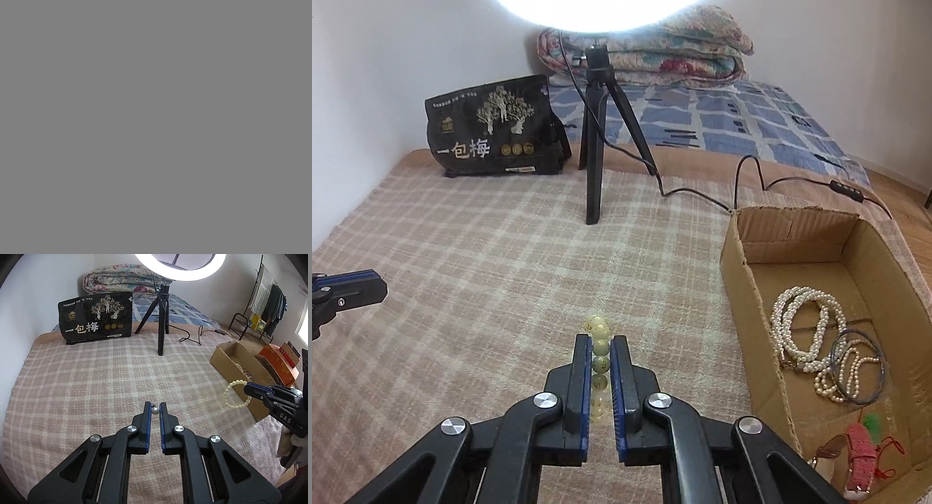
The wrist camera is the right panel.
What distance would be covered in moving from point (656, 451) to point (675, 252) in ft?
0.793

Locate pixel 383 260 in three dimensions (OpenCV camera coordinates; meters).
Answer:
(-0.307, 0.007, 0.291)

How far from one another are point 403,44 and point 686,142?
26.06 inches

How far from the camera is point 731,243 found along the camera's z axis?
22.3 cm

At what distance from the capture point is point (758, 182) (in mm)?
392

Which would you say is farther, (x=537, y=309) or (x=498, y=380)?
(x=537, y=309)

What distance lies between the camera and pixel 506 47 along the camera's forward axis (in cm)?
75.7

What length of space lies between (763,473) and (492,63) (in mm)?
1020

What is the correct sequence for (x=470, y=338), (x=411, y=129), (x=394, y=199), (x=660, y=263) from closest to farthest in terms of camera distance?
(x=470, y=338)
(x=660, y=263)
(x=394, y=199)
(x=411, y=129)

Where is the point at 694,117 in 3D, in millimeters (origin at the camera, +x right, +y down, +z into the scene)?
(185, -336, 670)

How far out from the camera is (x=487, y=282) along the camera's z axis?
267mm

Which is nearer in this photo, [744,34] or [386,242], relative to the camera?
[386,242]

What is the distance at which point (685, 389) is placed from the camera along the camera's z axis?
0.190 meters

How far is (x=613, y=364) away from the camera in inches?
3.66

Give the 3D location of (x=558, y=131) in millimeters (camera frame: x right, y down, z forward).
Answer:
(-89, -175, 397)

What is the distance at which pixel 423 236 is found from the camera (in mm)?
324

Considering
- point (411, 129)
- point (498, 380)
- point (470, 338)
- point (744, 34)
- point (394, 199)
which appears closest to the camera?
point (498, 380)

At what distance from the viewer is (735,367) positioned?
20.0 centimetres

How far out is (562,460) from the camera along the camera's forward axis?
0.057 metres

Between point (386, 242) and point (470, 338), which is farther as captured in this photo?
point (386, 242)

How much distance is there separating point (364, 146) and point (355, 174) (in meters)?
0.062

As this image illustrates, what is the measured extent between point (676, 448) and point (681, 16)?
105.3 cm

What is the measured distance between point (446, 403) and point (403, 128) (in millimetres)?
617
